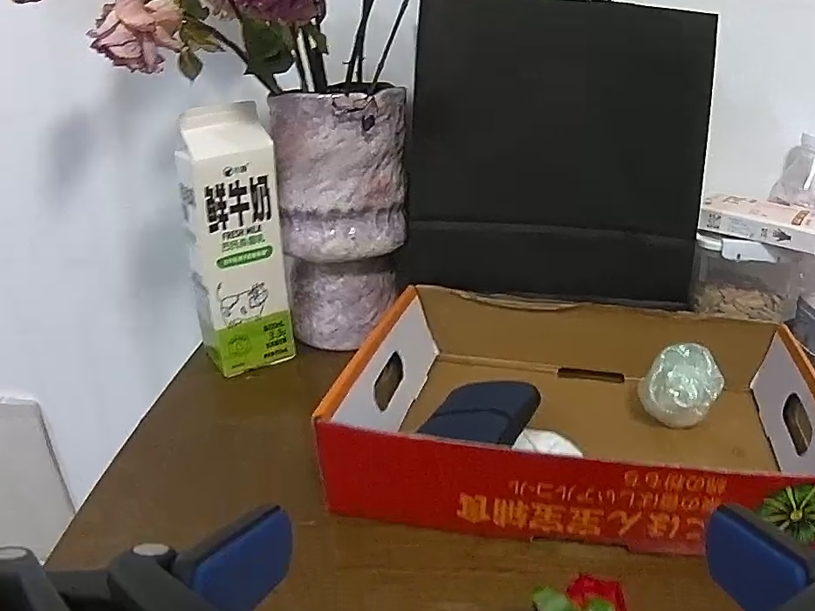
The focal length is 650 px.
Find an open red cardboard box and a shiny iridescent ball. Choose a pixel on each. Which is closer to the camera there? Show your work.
Open red cardboard box: at (591, 506), depth ≈ 36.6 cm
Shiny iridescent ball: at (680, 384), depth ≈ 48.2 cm
Comparison: 36.6 < 48.2
Answer: open red cardboard box
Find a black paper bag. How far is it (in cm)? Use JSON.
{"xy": [560, 153], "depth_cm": 53.4}
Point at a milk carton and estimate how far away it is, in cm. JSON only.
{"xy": [235, 240], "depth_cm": 51.1}
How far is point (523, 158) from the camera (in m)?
0.538
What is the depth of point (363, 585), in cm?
34.9
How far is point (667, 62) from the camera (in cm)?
49.3
